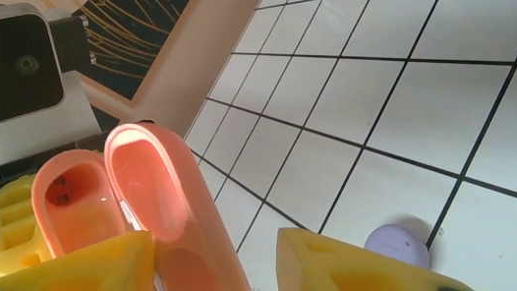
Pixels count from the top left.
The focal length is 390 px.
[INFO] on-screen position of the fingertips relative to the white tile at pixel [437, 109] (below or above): below
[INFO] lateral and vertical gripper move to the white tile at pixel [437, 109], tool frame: right 8 inches and down 3 inches
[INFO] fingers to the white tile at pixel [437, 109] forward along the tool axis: 9 inches
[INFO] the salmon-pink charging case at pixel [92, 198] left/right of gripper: left
